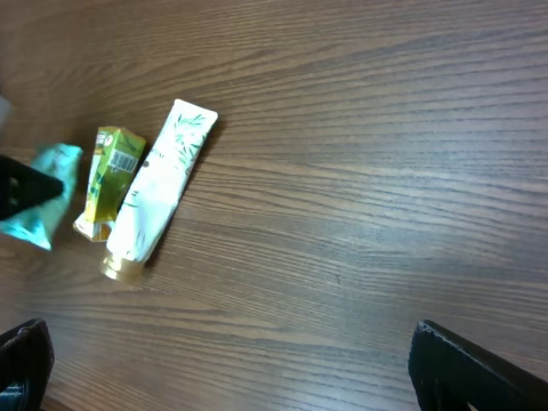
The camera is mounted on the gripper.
**left/right distance from the fingertips to the teal packet @ 32,224
(1) 23 cm left
(2) 23 cm right**
(1) 23 cm left

**State the lateral offset of the green packet @ 121,146 with respect to the gripper tips.
(1) 12 cm left
(2) 12 cm right**
(1) 12 cm left

**By how much should the gripper move forward to bring its tips level with the teal packet @ 32,224?
(1) 16 cm
(2) 31 cm
(3) 57 cm**
(2) 31 cm

**What is the remaining forward travel for the fingers to reach the green packet @ 121,146?
(1) 34 cm
(2) 22 cm**
(1) 34 cm

